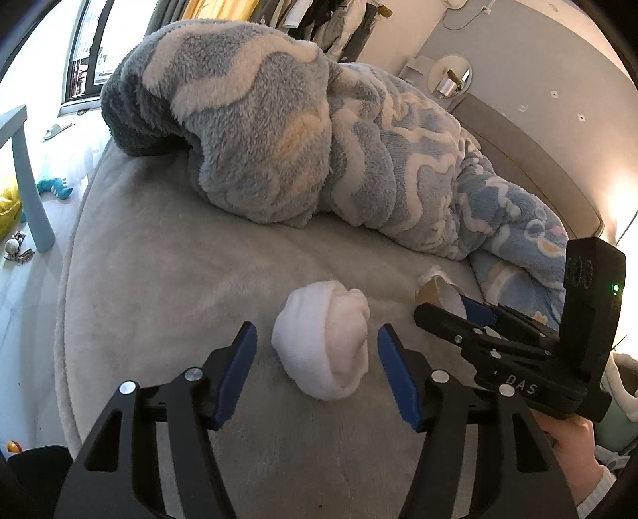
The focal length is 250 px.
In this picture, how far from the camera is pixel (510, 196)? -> 27.2 centimeters.
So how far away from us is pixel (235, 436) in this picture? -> 9.0 centimeters.
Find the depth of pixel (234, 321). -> 13.1 centimeters.
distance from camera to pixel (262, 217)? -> 19.3 centimeters.
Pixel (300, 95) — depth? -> 12.2 centimeters.
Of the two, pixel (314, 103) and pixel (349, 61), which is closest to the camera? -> Pixel (314, 103).
